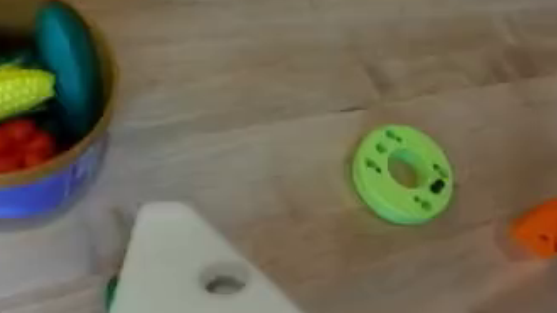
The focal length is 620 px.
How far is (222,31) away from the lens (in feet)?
1.838

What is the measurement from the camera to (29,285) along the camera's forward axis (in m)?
0.414

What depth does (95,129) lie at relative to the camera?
37.1cm

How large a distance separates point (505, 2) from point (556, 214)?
30.0 centimetres

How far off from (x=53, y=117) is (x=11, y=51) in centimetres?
6.1

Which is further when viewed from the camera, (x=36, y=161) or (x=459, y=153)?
(x=459, y=153)

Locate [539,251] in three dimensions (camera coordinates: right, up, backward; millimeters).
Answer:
(230, -83, -537)

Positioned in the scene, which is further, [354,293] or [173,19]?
[173,19]

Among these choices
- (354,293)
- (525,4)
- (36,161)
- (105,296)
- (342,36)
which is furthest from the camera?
(525,4)

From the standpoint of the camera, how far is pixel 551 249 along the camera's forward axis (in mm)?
531

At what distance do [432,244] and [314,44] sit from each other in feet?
0.706

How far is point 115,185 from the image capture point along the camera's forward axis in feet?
1.517

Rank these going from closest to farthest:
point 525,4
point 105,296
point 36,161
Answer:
point 36,161
point 105,296
point 525,4

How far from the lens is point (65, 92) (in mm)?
401

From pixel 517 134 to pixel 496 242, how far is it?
12.8 cm

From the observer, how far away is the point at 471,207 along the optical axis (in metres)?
0.545

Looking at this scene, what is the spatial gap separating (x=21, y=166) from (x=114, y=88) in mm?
72

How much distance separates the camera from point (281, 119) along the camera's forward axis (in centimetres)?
53.2

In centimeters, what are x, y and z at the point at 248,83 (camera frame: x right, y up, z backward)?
(-2.6, 6.4, -54.0)

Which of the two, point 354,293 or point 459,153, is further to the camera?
point 459,153

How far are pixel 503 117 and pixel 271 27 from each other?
0.249m

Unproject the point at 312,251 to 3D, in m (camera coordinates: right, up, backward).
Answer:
(0.027, -0.073, -0.482)

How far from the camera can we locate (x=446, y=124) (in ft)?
1.914
